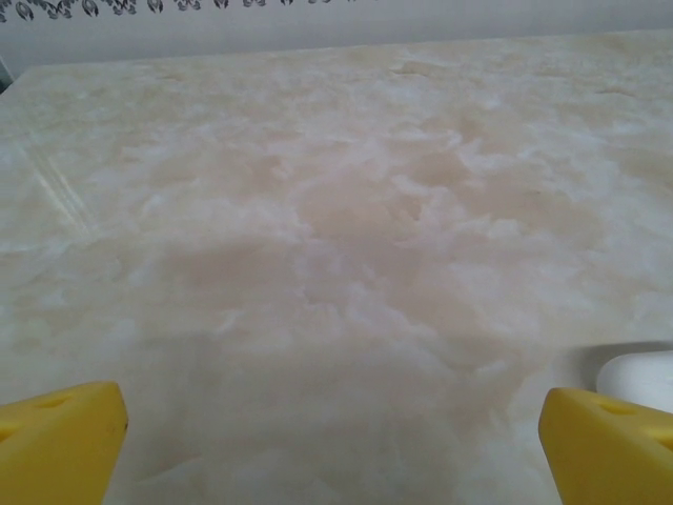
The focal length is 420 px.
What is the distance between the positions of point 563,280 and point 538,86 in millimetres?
203

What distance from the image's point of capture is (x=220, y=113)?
0.322 m

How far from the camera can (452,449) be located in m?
0.152

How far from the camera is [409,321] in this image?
7.45 inches

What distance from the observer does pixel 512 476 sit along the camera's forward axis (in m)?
0.145

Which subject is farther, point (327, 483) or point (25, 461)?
point (327, 483)

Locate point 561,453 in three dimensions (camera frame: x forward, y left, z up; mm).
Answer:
(88, -50, -43)

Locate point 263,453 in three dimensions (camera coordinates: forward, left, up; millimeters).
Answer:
(153, 25, -74)

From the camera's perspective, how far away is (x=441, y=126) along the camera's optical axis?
296 mm

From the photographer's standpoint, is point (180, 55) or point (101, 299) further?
point (180, 55)

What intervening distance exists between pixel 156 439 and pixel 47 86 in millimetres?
360

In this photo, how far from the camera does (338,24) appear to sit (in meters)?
0.395

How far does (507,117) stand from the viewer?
0.987ft

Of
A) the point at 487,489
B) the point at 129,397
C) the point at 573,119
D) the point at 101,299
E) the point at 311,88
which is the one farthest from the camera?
the point at 311,88

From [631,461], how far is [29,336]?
0.228m

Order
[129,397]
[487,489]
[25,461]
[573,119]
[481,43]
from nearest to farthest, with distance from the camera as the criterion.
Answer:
[25,461] < [487,489] < [129,397] < [573,119] < [481,43]

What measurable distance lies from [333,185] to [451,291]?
0.331ft

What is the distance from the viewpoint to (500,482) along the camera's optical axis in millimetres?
144

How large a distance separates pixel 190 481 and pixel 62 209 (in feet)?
0.624

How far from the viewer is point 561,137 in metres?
0.281

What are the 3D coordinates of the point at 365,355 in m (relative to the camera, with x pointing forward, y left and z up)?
(0.179, -0.016, -0.043)

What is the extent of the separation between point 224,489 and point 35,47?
0.454 meters

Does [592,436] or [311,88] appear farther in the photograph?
[311,88]
